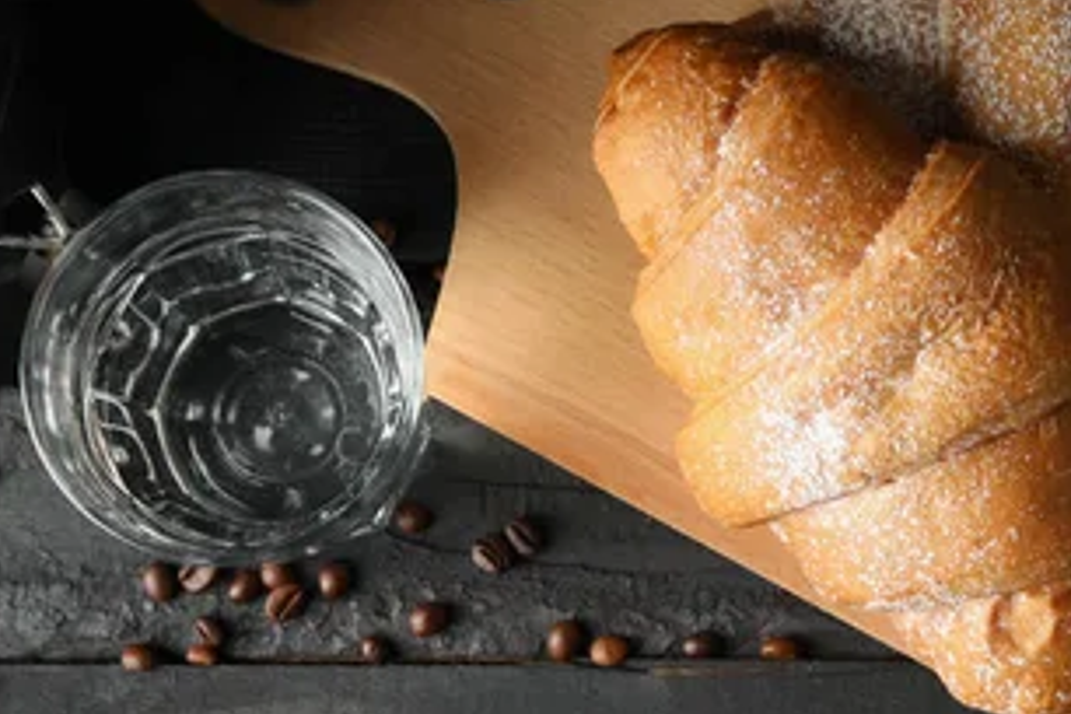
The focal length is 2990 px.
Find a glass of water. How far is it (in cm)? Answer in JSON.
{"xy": [225, 372], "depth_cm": 69.6}
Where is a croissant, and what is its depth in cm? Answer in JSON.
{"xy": [876, 355], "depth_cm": 60.6}
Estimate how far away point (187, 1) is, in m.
0.686
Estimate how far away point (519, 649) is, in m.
0.693
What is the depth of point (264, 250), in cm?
68.6
